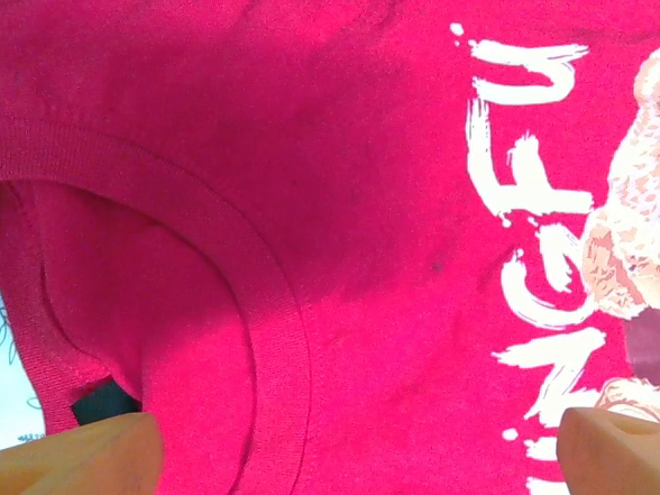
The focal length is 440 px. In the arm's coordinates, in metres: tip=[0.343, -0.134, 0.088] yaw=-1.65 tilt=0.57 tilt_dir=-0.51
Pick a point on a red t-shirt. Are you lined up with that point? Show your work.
Red t-shirt: pixel (298, 219)
Spot straight below the gripper: (310, 376)
Gap right in the picture ≈ -0.004 m
Gap up in the picture ≈ 0.057 m
Picture right, in the arm's axes = (cos(yaw), sin(yaw)) = (cos(-1.65), sin(-1.65)) = (-0.079, -0.997)
Picture up, in the arm's axes = (-sin(yaw), cos(yaw)) = (0.997, -0.079)
Move = gap right * picture right + gap up * picture up = -0.004 * (-0.079, -0.997) + 0.057 * (0.997, -0.079) = (0.057, -0.001) m
New position = tip + move = (0.343, -0.134) + (0.057, -0.001) = (0.400, -0.135) m
Length of the move = sqrt(0.057^2 + (-0.001)^2) = 0.057 m
Lined up (within 0.02 m)? 0.057 >= 0.02, so no
